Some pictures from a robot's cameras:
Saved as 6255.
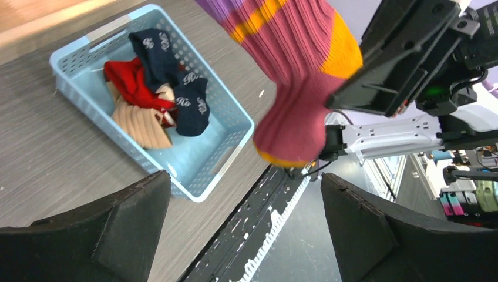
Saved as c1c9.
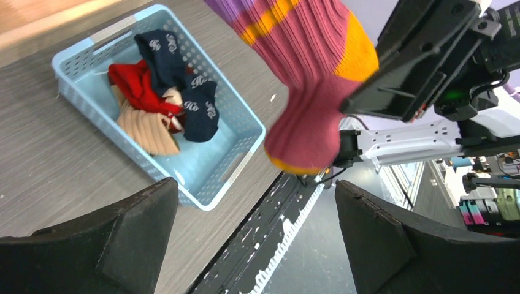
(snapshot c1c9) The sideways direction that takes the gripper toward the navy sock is left.
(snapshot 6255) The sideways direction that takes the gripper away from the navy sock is right.
